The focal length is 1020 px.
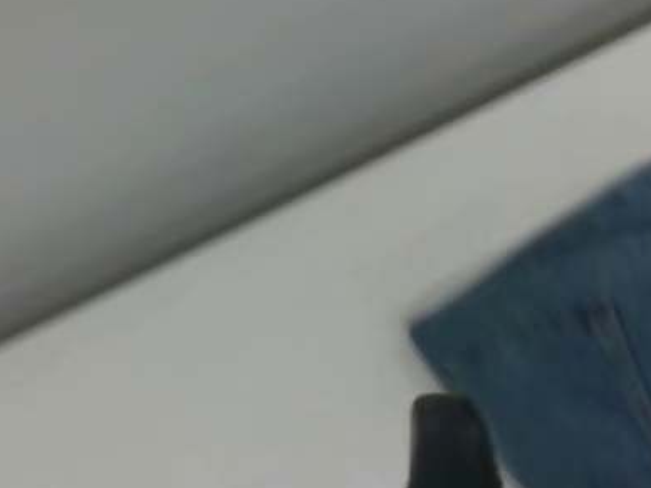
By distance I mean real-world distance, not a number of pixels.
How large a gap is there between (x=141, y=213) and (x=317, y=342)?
16.9 cm

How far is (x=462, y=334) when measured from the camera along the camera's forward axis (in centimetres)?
66.4

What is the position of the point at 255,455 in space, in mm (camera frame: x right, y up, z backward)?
(-44, -135, -656)

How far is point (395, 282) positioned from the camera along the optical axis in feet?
2.299

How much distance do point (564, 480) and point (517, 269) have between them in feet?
0.472

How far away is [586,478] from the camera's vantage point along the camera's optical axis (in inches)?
23.48

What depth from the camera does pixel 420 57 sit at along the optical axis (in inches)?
30.09

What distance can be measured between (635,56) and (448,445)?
704 mm

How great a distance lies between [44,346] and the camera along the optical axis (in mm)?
714

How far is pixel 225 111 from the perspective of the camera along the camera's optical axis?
702 mm

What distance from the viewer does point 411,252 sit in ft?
2.327

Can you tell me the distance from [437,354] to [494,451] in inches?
2.78

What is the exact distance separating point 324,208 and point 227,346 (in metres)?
0.122

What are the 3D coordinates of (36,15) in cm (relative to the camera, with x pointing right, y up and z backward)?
(-15.8, 12.5, -56.0)

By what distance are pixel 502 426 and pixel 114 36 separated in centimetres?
33.0

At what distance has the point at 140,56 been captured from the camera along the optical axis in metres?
0.622

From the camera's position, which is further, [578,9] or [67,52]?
[578,9]

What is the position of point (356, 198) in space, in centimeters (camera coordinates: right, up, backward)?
(2.2, 3.3, -73.5)

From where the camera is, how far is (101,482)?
66.2 centimetres
